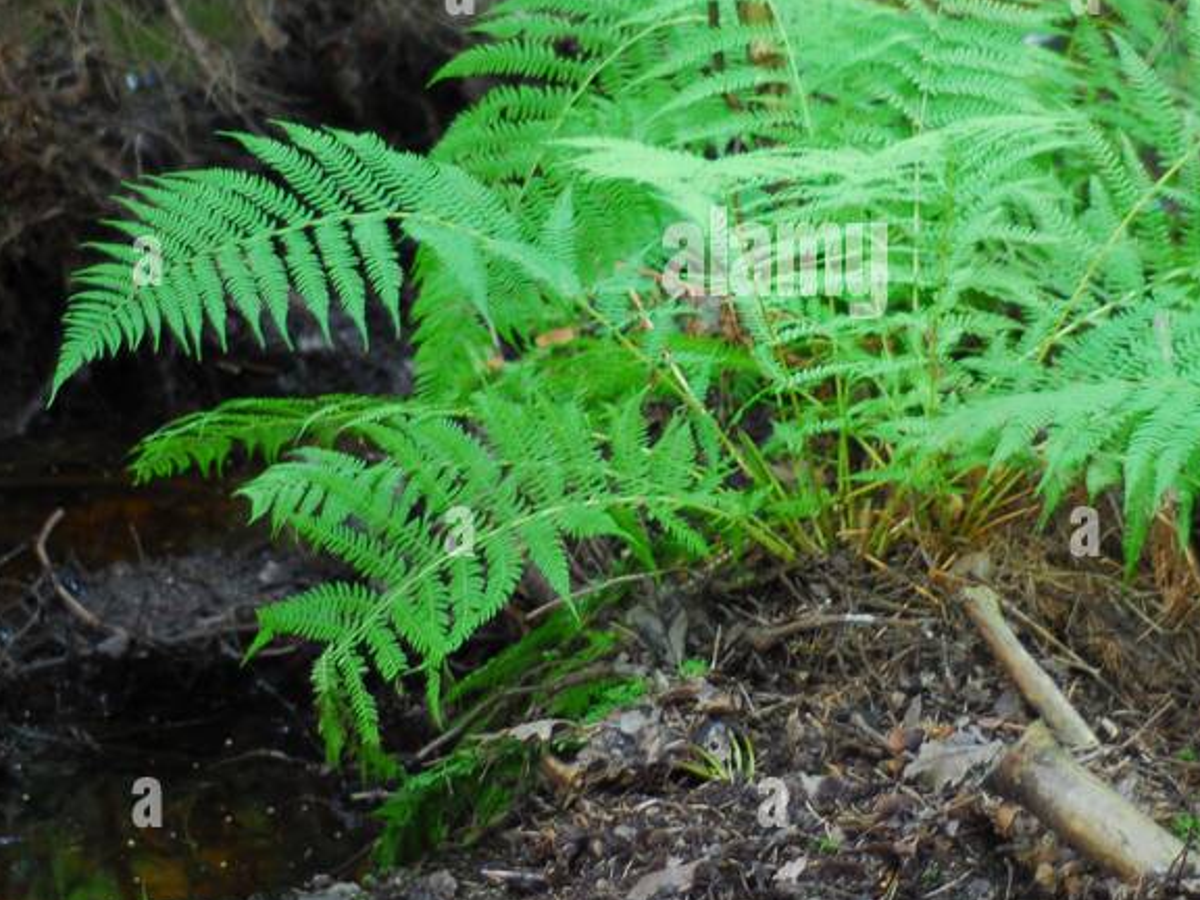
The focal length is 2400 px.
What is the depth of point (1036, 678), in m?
3.779
